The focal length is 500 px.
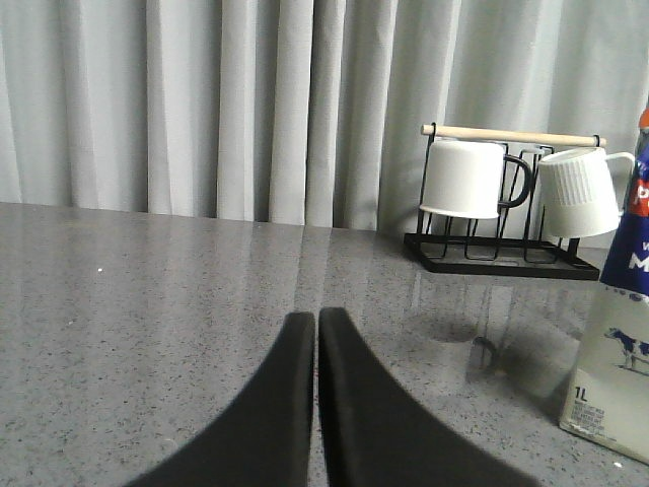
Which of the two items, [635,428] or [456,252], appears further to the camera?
[456,252]

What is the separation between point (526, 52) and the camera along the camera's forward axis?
69.8 centimetres

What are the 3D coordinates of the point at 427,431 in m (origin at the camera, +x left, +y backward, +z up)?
(-0.014, -0.068, -0.029)

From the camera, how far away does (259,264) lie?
0.585 meters

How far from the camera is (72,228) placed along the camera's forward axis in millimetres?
655

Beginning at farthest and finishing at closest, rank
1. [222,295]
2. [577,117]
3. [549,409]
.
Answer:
[577,117] > [222,295] > [549,409]

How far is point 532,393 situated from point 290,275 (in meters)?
0.277

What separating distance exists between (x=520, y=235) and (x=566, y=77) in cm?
24.0

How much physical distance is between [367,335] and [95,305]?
24.3 centimetres

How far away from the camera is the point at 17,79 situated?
28.23 inches

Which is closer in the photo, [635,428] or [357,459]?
[357,459]

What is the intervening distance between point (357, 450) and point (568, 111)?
787 mm

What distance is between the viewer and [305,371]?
8.8cm

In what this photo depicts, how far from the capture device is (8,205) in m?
0.738

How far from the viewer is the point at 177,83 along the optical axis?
0.714 m

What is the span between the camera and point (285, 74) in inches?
28.08

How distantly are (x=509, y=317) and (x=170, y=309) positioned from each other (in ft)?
1.083

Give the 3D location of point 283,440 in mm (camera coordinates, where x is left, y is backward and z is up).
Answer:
(6, -67, -29)

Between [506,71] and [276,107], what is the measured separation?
334mm

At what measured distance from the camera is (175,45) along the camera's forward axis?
0.701 metres

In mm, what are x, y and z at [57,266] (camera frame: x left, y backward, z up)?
(283, -530, -48)

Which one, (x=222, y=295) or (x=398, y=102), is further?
(x=398, y=102)

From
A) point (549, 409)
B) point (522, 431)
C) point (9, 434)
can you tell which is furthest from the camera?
point (549, 409)
